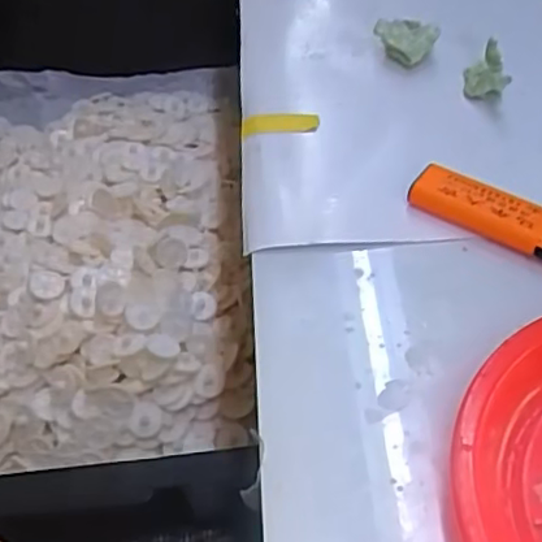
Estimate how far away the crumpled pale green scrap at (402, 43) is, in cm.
42.5
